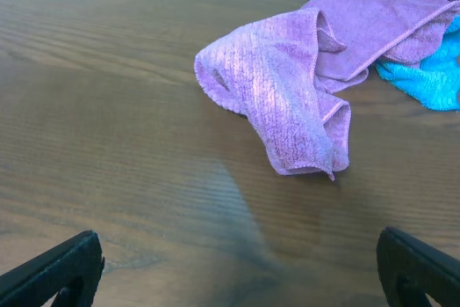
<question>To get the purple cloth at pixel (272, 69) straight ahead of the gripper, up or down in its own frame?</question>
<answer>It's up.</answer>
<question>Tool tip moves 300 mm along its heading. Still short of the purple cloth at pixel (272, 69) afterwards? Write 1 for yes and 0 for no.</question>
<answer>0</answer>
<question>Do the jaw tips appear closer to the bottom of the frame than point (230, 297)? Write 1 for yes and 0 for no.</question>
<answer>0.</answer>
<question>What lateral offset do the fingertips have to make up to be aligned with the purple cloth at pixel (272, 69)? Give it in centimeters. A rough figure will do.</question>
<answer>Just about 3 cm to the right.</answer>
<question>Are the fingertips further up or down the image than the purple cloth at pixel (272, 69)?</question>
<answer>In the image, the fingertips appear further down.</answer>
